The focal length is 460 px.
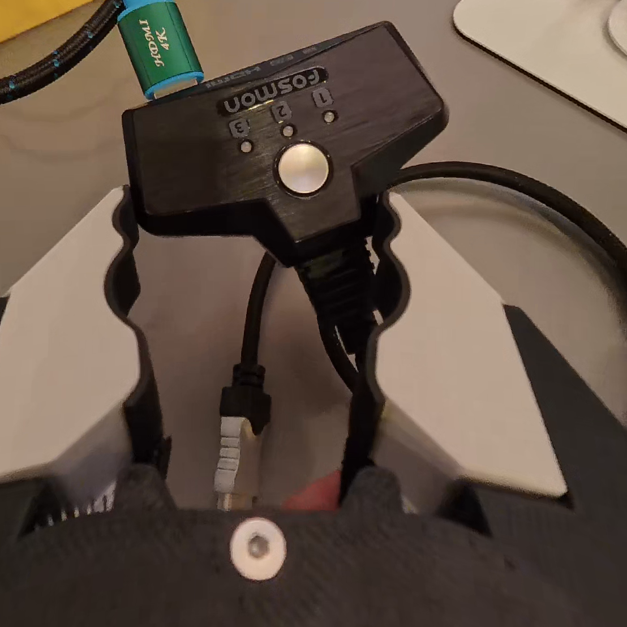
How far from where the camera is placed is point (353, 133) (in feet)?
0.42

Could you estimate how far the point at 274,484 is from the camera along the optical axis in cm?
19.0

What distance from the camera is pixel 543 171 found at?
24.2cm

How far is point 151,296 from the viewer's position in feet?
0.72

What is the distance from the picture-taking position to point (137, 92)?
0.28m

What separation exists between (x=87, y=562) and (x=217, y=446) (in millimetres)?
148

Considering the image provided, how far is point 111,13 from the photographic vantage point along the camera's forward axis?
0.13 metres

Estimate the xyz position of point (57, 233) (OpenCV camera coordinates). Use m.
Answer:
(-0.144, -0.044, 0.236)

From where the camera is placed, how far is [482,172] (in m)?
0.23

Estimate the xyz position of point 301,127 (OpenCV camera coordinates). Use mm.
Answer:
(-4, -55, 126)

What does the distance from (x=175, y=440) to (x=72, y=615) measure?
15.3cm

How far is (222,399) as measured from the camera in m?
0.19

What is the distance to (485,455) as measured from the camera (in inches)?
2.79

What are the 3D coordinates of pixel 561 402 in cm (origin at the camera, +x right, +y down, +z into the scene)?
(3.7, 1.3, 7.9)
